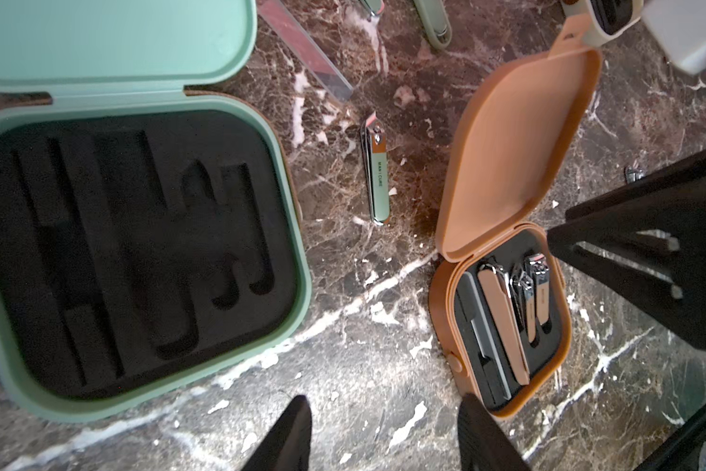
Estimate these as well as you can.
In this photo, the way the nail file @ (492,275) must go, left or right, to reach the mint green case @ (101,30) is left.
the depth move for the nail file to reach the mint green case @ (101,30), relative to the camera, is closer
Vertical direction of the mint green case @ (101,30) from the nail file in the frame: up
